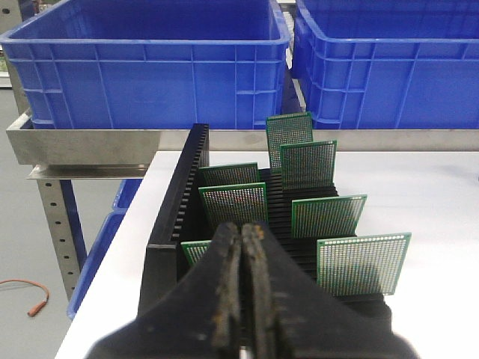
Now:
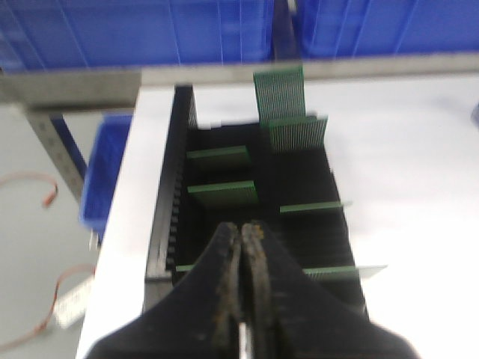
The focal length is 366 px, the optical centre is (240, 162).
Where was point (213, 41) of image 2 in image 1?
[229, 108]
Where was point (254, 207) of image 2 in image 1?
hidden
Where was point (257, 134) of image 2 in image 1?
[268, 178]
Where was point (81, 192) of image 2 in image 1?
[75, 284]
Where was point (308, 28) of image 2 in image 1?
[314, 104]
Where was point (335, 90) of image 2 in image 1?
[342, 158]
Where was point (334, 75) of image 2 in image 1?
[341, 147]
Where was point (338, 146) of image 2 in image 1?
hidden
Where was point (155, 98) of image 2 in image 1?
[170, 155]
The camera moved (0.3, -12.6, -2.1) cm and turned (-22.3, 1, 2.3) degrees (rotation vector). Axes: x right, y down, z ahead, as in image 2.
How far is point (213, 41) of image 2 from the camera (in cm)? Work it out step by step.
Same point in image 1: (229, 108)
Lens distortion: small
With the camera's turn undone = (229, 108) rotated by (22.3, -1, -2.3) degrees = (215, -55)
Shift in y = -55 - 41 = -96 px
Pixels from centre = -55 - 162 = -217 px
Depth = (focal length × move down - pixels from centre × move ahead) / shift = (366 × (-12.6) - (-217) × (-2.1)) / (-96) = (-4611.6 - 455.7) / (-96) = -5067.3 / (-96) = 52.8 cm
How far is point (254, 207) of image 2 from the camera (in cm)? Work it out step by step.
Same point in image 1: hidden, so can't triangulate
Depth by eye ≈ 38.7 cm
